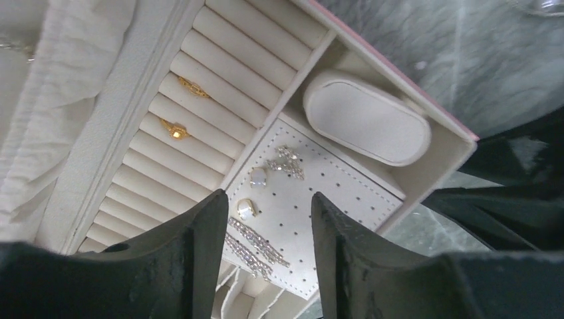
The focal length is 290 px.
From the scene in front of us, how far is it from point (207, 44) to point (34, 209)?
131 mm

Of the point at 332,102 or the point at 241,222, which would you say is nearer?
the point at 332,102

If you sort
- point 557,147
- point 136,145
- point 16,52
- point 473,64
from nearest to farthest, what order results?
point 16,52, point 136,145, point 557,147, point 473,64

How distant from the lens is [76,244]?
19.6 centimetres

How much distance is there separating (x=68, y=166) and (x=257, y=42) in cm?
13.3

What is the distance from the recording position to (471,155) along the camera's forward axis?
0.23m

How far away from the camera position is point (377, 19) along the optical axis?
0.683 feet

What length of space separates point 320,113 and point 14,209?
0.16 m

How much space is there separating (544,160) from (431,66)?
0.342 ft

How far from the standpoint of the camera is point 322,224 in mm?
105

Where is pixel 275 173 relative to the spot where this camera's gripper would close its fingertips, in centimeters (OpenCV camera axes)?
(0.2, -1.0, 2.7)

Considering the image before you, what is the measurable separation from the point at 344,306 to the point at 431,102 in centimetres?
11.9

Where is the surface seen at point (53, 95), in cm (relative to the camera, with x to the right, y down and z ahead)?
(-9.0, -2.6, 11.2)

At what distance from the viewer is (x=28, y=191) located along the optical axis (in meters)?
0.14

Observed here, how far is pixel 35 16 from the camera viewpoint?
0.10 m

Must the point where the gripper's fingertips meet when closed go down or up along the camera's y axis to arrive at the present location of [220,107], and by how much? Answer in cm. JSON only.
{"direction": "up", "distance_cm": 4.9}

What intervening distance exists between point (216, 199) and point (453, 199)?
0.17 meters

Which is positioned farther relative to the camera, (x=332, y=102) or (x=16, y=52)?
(x=332, y=102)

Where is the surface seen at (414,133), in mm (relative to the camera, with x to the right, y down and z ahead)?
(72, -15, 155)

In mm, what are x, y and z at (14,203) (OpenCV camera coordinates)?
(-126, 20, 134)

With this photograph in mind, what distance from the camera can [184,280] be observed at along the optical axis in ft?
0.26

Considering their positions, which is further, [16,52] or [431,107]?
[431,107]

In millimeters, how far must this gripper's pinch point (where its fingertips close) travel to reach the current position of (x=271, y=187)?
31

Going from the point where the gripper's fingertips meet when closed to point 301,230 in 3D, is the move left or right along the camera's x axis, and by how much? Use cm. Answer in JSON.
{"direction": "right", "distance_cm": 2.0}

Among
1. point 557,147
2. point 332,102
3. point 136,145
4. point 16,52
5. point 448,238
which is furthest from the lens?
point 448,238

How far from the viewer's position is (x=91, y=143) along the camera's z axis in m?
0.16

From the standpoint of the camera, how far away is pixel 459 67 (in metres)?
0.22
